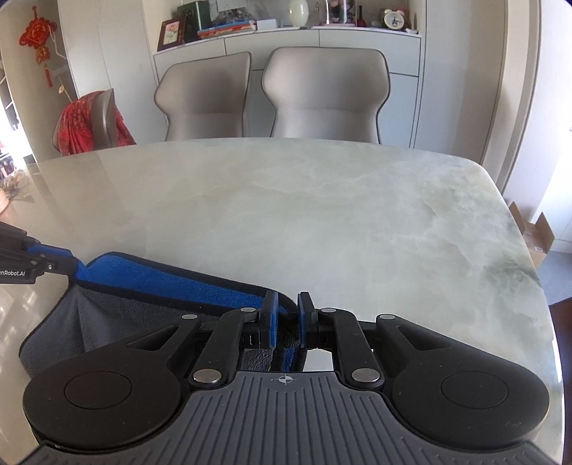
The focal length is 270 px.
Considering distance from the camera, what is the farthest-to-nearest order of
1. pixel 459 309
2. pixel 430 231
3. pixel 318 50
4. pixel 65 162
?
pixel 318 50
pixel 65 162
pixel 430 231
pixel 459 309

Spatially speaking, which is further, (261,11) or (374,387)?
(261,11)

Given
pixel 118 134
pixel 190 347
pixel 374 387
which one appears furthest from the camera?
pixel 118 134

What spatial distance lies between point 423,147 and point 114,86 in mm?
1697

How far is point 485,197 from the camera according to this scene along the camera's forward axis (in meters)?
0.312

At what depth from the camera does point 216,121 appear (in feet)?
3.226

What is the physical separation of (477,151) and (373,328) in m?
1.327

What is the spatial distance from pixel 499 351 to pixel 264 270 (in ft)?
0.786

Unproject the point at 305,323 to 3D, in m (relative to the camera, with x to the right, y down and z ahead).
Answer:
(0.007, 0.033, 0.099)

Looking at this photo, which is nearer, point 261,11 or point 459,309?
point 459,309

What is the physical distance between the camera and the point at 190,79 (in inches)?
35.44

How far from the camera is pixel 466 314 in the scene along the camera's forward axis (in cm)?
19.7

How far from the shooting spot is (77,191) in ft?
1.417

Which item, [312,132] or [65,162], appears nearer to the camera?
[65,162]

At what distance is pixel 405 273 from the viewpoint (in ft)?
0.787

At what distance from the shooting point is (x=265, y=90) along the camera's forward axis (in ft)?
2.845

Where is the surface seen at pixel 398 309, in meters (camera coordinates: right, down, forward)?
(0.097, 0.064, 0.214)

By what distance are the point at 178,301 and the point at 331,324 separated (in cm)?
14.3

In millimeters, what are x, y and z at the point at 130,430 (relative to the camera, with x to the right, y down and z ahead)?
(-30, 37, 35)

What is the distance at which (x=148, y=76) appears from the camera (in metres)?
1.085

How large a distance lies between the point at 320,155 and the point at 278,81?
613 mm

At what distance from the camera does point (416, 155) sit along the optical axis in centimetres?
40.1

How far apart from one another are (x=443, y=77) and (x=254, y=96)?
31.34 inches
